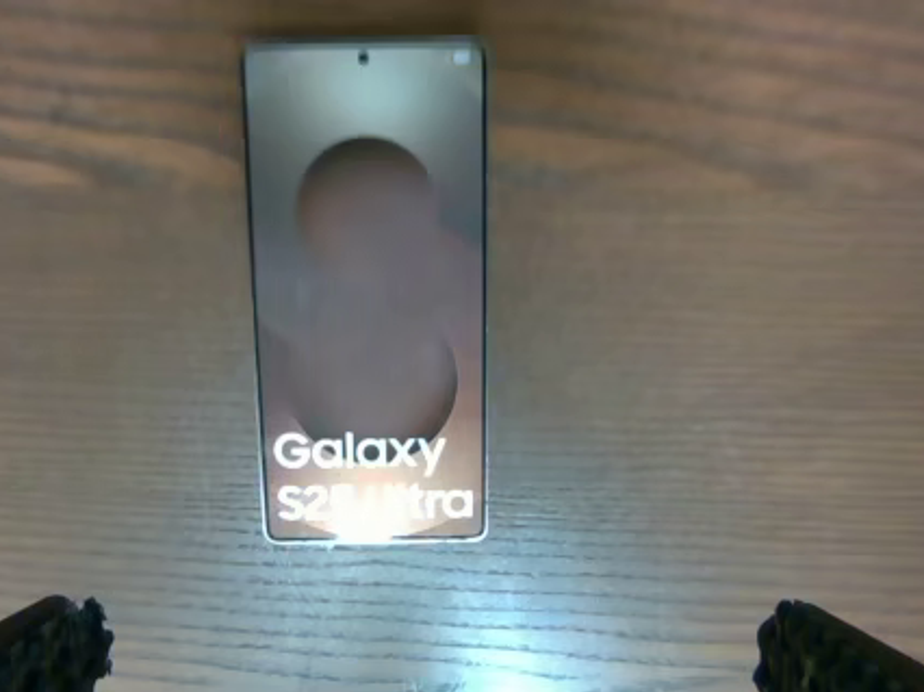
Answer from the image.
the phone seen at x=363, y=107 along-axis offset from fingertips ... 16.2 centimeters
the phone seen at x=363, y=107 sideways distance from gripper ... left: 2.1 centimeters
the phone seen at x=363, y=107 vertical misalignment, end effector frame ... up: 5.5 centimeters
